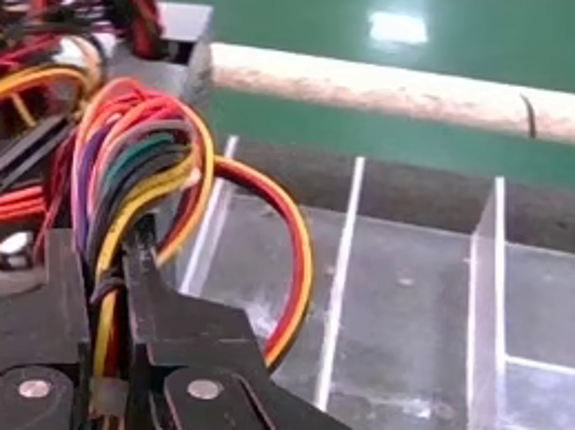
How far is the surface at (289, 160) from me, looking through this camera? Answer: roughly 611mm
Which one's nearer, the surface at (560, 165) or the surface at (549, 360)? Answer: the surface at (549, 360)
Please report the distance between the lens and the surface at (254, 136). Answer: roughly 631mm
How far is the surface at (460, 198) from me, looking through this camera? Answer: roughly 607mm
